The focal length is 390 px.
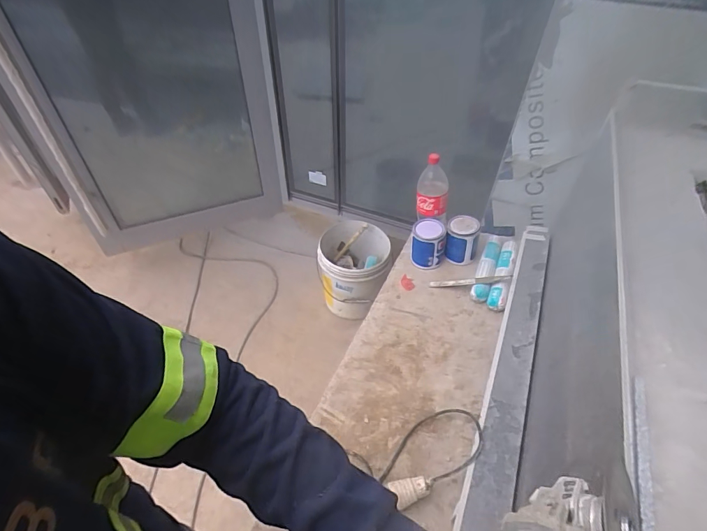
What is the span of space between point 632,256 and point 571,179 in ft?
2.450

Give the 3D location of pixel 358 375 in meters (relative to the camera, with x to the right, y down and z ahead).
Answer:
(0.013, 0.277, 0.977)

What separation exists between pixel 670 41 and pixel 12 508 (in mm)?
1541

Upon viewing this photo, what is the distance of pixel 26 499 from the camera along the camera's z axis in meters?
0.199

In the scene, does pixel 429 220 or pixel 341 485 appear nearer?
pixel 341 485

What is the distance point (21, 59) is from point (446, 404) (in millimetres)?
1756

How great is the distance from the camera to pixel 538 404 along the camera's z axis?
825 mm

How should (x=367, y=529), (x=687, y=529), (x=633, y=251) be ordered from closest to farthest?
(x=367, y=529), (x=687, y=529), (x=633, y=251)

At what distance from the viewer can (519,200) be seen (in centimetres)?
142.3

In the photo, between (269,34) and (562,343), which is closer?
(562,343)

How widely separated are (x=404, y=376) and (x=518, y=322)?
0.330 m

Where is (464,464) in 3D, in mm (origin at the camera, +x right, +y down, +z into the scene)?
(220, 396, 772)

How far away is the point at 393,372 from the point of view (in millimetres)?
966

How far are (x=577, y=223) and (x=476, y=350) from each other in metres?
0.596

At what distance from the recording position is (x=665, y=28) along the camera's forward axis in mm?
1055

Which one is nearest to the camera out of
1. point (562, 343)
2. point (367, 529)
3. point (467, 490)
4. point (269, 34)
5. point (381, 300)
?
point (367, 529)

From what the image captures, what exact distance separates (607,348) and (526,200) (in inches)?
27.22

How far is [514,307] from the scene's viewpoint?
1057 mm

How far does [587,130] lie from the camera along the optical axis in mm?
1208

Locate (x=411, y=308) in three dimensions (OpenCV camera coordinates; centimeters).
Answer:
(16.8, 12.4, 111.9)

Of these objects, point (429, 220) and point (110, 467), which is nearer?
point (110, 467)

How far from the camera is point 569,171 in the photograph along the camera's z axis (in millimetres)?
1288

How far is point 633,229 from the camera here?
2.396 ft
